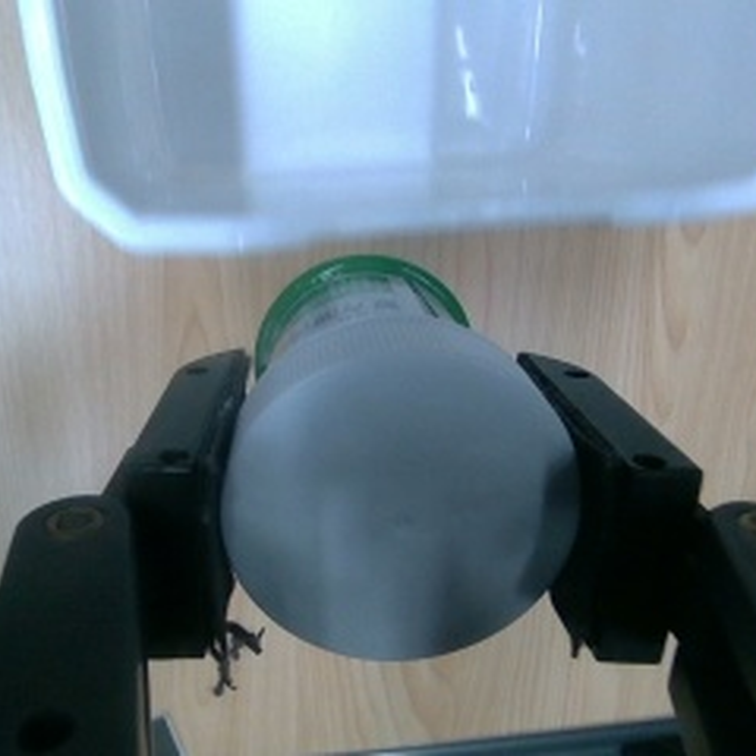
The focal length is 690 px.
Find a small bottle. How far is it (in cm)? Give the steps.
Location: (401, 492)
Edges: (240, 426), (575, 505)
Apparent span = √((575 − 240)² + (505 − 426)²) = 344 px
True span ≈ 3.9 cm
Depth = focal length × true span / apparent span = 690 × 3.9 / 344 = 7.8 cm
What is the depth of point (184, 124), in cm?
25.8
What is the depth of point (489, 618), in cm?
8.0
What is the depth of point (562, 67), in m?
0.272
